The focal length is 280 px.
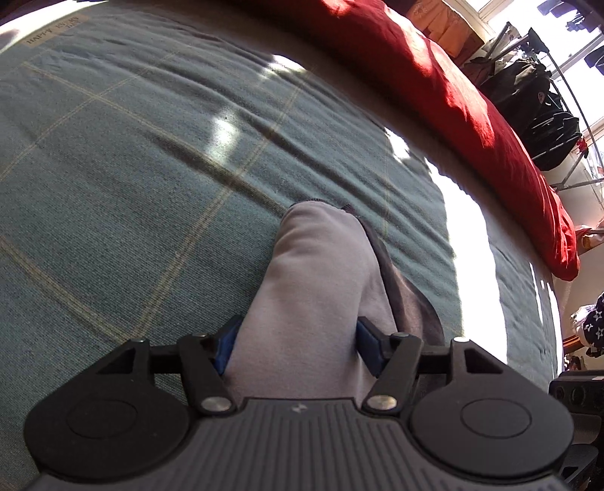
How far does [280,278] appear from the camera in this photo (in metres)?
0.140

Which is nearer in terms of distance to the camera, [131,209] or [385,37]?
[131,209]

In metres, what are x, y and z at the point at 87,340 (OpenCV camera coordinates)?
(-0.122, 0.049, 0.123)

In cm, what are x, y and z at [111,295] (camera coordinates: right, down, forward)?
(-11.2, 2.4, 14.1)

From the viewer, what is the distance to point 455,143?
0.532 m

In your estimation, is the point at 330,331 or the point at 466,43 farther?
the point at 466,43

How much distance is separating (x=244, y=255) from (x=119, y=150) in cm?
13.3

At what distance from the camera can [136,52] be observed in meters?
0.231

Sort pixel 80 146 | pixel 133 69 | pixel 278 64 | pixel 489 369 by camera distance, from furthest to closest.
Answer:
pixel 278 64 → pixel 133 69 → pixel 80 146 → pixel 489 369

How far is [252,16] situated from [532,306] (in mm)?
920

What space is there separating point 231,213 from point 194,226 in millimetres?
32

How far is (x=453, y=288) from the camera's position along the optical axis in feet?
1.107

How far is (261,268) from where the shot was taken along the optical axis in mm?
205

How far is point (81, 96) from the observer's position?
175mm

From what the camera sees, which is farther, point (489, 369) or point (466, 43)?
point (466, 43)

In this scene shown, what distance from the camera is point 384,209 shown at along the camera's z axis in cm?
32.0

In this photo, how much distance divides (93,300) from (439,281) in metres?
0.354

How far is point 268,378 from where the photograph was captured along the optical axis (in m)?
0.100

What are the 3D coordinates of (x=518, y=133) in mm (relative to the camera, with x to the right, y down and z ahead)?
(1202, -666, 1079)

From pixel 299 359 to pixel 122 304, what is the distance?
11.2cm

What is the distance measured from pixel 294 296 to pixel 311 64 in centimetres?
44.8

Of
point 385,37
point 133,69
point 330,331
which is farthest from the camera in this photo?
point 385,37

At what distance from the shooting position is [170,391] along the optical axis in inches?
5.18
